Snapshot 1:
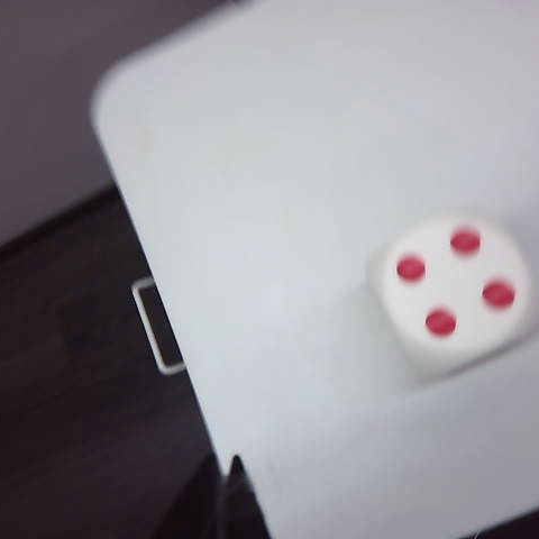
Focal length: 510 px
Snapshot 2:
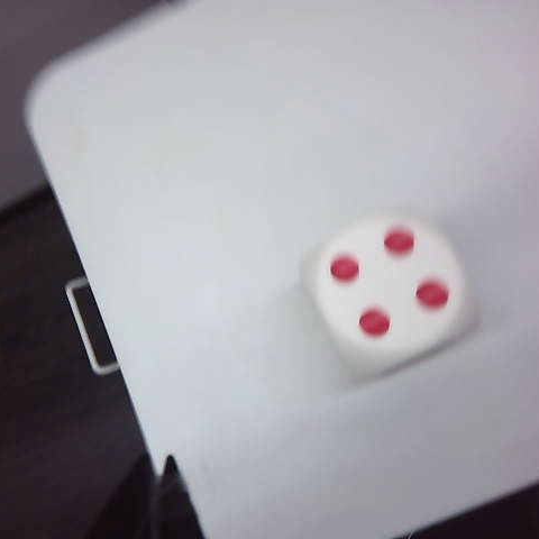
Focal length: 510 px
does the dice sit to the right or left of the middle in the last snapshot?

right

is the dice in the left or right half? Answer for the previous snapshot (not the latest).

right

